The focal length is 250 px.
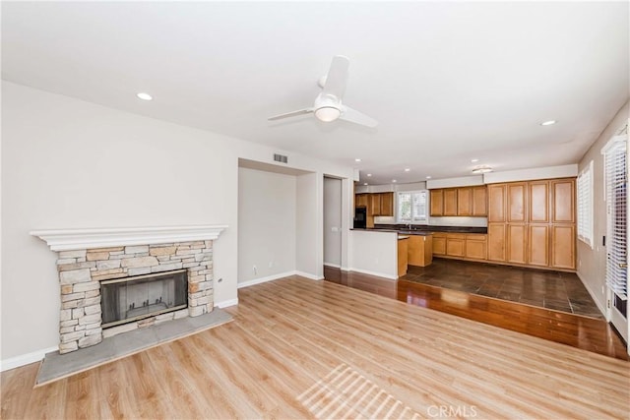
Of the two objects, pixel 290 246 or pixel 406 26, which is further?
pixel 290 246

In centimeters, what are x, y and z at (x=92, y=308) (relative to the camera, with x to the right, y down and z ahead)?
(-238, 105, 268)

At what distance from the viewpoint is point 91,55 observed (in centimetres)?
193

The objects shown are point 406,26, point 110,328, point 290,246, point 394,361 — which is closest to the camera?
point 406,26

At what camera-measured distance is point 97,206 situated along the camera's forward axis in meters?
2.82

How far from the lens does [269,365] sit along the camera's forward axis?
2.39 metres

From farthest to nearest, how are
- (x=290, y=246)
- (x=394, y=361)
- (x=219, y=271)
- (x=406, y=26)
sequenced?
(x=290, y=246) → (x=219, y=271) → (x=394, y=361) → (x=406, y=26)

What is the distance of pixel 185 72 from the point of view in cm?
214

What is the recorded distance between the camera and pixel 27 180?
243 centimetres

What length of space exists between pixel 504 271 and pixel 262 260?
19.0 feet

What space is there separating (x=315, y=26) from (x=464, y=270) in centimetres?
663

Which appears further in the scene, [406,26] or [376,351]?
[376,351]

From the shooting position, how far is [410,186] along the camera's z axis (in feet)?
29.4

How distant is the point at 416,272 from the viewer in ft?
19.7

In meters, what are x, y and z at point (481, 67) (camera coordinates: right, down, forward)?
(1.35, -1.16, 2.03)

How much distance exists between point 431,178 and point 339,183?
11.8ft

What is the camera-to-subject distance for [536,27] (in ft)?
5.24

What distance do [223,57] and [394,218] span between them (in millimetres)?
8500

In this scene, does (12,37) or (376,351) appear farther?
(376,351)

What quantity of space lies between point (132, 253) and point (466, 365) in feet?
12.3

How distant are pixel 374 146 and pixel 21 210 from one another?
4441 millimetres

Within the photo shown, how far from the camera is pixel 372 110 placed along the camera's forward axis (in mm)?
2852

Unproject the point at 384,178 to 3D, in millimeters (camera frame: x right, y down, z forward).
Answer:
(2233, -1014, 8078)
